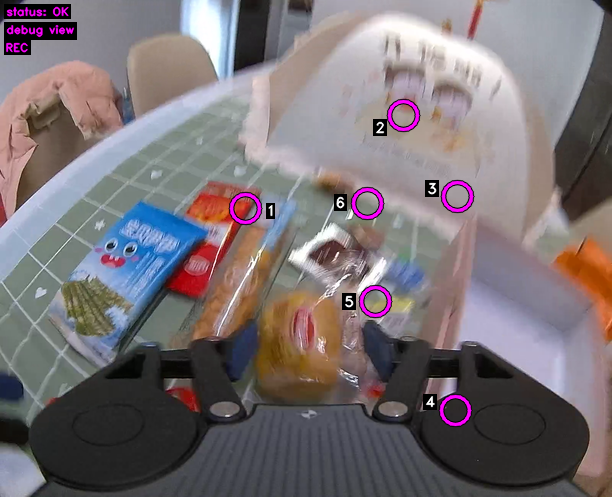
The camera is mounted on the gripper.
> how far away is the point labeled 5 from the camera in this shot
22.8 centimeters.
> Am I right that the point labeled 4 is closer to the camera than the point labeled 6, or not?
Yes.
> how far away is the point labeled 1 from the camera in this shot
26.7 centimeters.
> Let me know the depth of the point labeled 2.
29.9 centimeters.
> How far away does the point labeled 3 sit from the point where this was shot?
30.2 centimeters.
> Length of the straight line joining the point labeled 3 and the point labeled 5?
17.8 centimeters.
